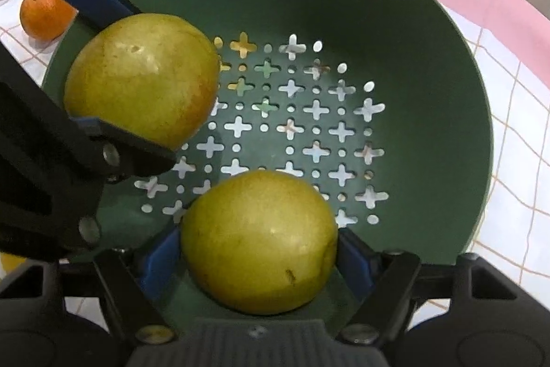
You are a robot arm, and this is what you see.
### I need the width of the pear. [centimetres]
around 5.8 cm

